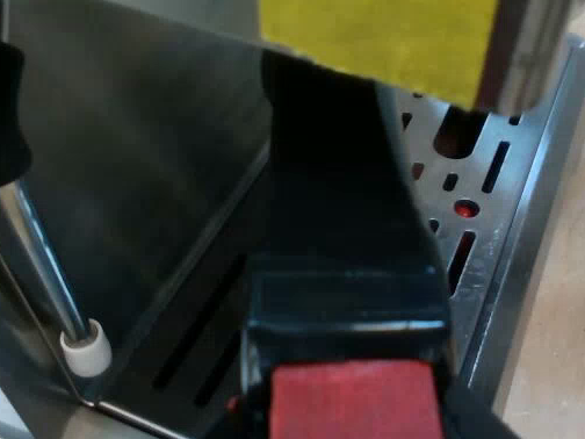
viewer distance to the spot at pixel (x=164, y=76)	22.5 cm.
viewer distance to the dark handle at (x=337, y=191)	9.7 cm.
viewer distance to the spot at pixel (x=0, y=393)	20.0 cm.
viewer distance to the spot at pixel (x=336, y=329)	8.0 cm.
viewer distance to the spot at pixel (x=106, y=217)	21.6 cm.
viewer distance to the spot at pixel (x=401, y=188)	9.7 cm.
